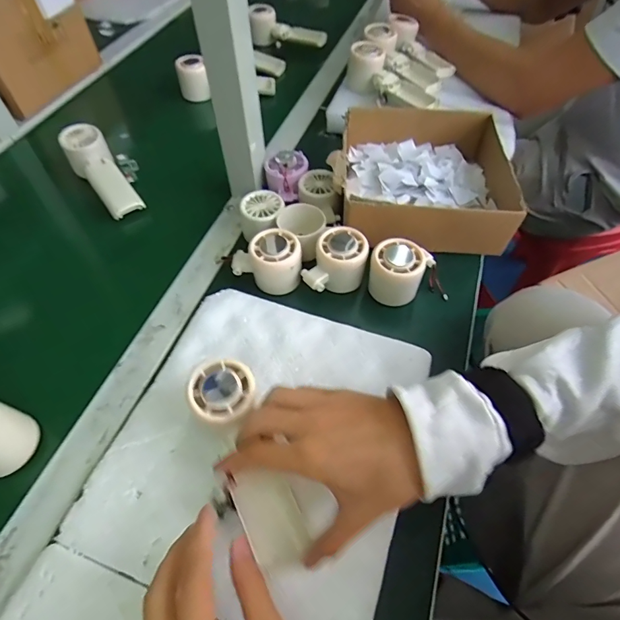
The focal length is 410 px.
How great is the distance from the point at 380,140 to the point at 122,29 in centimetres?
67.0

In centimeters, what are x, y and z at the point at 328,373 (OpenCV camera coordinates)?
(1.8, 6.2, 40.0)

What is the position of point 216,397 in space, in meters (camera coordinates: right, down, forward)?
(-0.076, 0.071, 0.331)

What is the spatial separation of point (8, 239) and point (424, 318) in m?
0.693

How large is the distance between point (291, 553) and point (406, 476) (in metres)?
0.116

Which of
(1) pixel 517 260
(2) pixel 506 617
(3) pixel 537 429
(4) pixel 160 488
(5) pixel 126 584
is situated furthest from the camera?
(1) pixel 517 260

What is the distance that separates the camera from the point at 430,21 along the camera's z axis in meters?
0.737

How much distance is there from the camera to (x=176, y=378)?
401 millimetres

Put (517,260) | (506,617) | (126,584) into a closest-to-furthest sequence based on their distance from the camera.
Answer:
(126,584)
(506,617)
(517,260)

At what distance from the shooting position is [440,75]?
63.4 cm

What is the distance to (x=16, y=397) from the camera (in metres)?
0.695

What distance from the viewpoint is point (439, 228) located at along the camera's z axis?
1.538 feet

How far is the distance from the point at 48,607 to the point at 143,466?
0.108 metres

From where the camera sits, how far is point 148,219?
81.9 cm

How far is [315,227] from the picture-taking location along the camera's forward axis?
483mm

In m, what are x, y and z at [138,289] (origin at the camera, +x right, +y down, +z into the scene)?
(-0.357, -0.042, 0.853)

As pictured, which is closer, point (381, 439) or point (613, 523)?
point (381, 439)

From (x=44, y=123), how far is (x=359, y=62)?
21.22 inches

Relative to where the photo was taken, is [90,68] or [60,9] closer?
[60,9]

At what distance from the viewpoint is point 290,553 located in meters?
0.306

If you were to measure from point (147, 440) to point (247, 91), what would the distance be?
37.3 cm

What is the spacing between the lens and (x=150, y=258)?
84.4cm

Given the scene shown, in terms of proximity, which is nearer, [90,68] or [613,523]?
[613,523]
